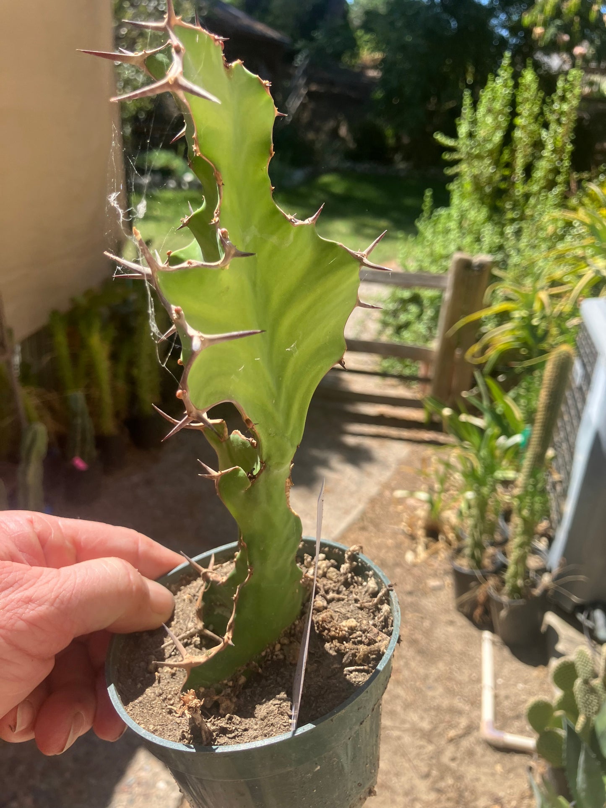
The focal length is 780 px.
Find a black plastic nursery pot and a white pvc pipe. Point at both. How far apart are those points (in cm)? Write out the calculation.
Black plastic nursery pot: pixel (518, 618), depth ≈ 227.0 cm
White pvc pipe: pixel (490, 707), depth ≈ 207.3 cm
Gap across the image ≈ 22.4 cm
Depth gap = 227.0 - 207.3 = 19.7 cm
Total distance = √(gap across the image² + depth gap²) = √(22.4² + 19.7²) = 29.8 cm
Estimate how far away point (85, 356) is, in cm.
265.7
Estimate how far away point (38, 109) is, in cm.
203.2
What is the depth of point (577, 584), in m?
2.230
